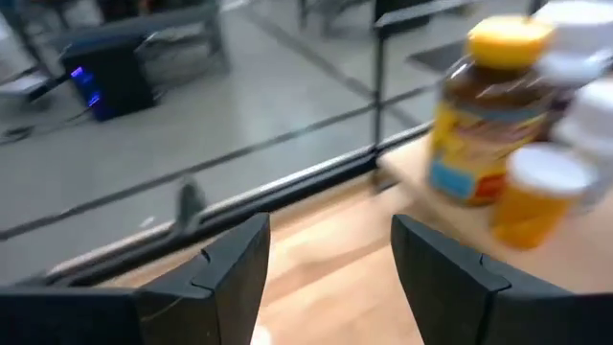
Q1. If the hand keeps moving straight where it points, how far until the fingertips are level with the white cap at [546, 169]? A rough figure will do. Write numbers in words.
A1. ninety-two millimetres

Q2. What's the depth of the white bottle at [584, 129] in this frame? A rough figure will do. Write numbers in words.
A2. two hundred thirteen millimetres

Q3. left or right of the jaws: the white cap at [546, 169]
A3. right

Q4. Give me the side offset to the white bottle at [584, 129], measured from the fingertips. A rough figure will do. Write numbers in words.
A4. one hundred eighty-one millimetres to the right

